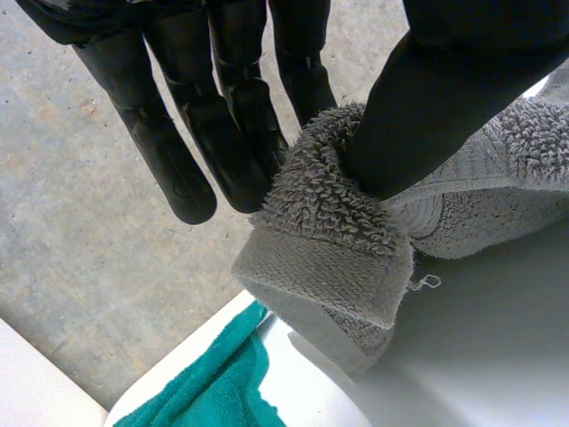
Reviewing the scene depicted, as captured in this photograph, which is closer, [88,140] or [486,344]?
[486,344]

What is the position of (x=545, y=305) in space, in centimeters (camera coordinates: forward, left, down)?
(24.6, -18.5, 6.3)

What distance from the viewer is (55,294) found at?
1.908 ft

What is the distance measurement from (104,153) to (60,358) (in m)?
0.359

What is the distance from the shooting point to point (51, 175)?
0.562 metres

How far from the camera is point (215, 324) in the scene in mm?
614

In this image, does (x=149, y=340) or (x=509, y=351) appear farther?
(x=149, y=340)

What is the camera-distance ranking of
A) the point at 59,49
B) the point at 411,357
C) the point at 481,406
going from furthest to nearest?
1. the point at 59,49
2. the point at 411,357
3. the point at 481,406

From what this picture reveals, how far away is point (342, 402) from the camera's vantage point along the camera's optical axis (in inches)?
11.27

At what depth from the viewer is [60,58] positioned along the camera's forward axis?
54.9 centimetres

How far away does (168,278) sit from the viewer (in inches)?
24.71

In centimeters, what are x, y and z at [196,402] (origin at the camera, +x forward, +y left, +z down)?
(33.2, 8.5, 17.8)

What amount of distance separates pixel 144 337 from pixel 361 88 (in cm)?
62.6

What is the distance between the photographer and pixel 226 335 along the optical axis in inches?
15.76

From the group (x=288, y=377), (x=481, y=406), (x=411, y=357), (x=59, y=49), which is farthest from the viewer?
(x=59, y=49)

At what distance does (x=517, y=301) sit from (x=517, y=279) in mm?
22

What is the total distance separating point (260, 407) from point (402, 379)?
13.5 cm

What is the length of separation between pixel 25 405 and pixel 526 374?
59.7cm

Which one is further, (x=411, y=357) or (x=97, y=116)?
(x=97, y=116)

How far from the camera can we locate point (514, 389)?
21.5 cm

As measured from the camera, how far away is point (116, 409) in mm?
592

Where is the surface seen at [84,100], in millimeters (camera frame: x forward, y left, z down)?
(564, 328, -190)

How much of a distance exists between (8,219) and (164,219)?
238 mm
